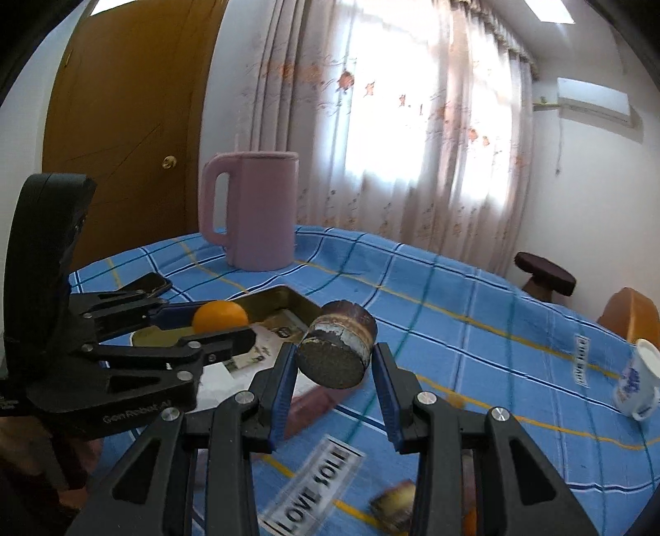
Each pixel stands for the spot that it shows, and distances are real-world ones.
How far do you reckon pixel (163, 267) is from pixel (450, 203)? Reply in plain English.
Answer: It's about 61.4 inches.
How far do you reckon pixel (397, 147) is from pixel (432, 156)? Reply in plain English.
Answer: It's about 8.6 inches.
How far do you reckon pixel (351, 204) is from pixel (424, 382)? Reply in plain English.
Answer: It's about 41.9 inches.
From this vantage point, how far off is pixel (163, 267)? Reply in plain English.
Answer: The camera is 15.4 inches from pixel (163, 267).
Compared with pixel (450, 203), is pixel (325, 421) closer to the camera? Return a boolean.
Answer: True
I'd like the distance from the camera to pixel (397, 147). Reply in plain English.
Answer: Its depth is about 45.2 inches.
